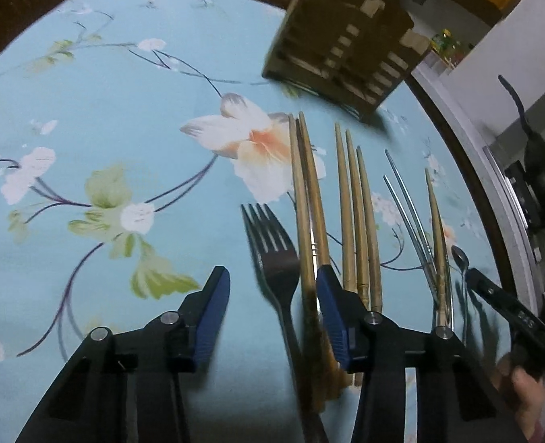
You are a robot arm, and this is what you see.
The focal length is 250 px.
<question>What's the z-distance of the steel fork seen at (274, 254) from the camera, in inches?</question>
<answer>about 5.6 in</answer>
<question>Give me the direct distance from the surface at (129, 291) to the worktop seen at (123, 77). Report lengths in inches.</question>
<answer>about 6.8 in</answer>
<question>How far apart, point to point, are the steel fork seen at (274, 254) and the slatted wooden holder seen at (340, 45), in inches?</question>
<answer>about 8.4 in</answer>
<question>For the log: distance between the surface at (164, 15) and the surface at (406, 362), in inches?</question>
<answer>about 16.2 in</answer>
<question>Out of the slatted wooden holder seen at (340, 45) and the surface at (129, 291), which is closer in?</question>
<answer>the surface at (129, 291)</answer>
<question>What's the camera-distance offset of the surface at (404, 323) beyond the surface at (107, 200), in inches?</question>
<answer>about 2.0 in</answer>
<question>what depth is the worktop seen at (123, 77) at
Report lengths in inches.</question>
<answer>about 6.2 in</answer>
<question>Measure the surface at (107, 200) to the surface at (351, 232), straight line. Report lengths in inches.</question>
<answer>about 6.6 in</answer>
